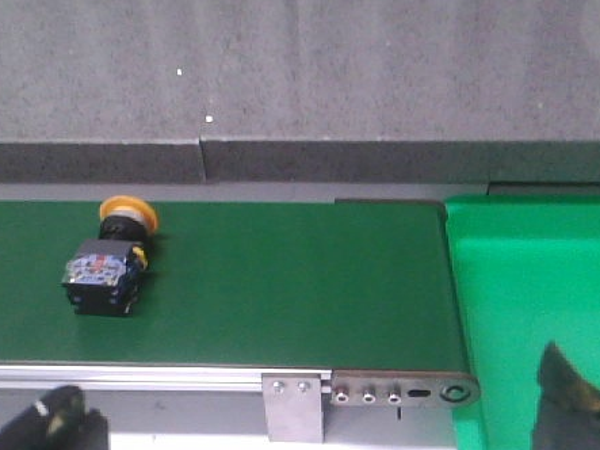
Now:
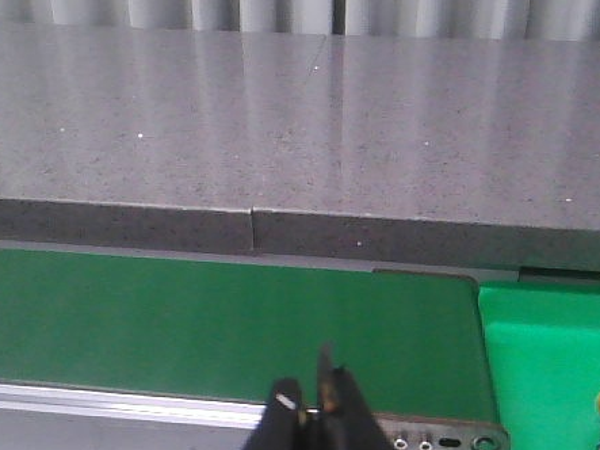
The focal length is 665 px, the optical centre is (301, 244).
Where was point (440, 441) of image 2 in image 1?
[410, 392]
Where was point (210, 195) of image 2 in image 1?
[153, 124]
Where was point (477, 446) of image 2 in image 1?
[447, 394]
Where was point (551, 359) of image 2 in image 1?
[522, 277]
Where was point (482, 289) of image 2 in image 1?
[450, 207]
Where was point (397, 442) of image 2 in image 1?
[365, 397]
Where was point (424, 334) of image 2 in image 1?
[390, 273]
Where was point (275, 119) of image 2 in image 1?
[221, 22]
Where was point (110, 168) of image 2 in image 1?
[40, 96]
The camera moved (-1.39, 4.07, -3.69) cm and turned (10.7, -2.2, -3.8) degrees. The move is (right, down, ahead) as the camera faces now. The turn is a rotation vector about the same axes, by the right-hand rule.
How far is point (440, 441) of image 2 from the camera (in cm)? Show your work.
In image 1: (410, 392)
Lens distortion: small
Corrected for the turn = (410, 392) rotated by (-10.7, 2.2, 3.8) degrees = (429, 540)
Parallax in y = 540 − 441 = 99 px
Pixels from centre = 540 − 244 = 296 px
Depth = (focal length × move down − pixels from centre × move ahead) ÷ parallax = (665 × 4.07 − 296 × (-3.69)) ÷ 99 = (2706.55 − (-1092.24)) ÷ 99 = 3798.79 ÷ 99 = 38.4 cm
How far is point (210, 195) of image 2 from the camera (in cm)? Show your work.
In image 1: (153, 124)
Lens distortion: small
Corrected for the turn = (153, 124) rotated by (-10.7, 2.2, 3.8) degrees = (186, 241)
Parallax in y = 241 − 195 = 46 px
Pixels from centre = 241 − 244 = -3 px
Depth = (focal length × move down − pixels from centre × move ahead) ÷ parallax = (665 × 4.07 − (-3) × (-3.69)) ÷ 46 = (2706.55 − 11.07) ÷ 46 = 2695.48 ÷ 46 = 58.6 cm
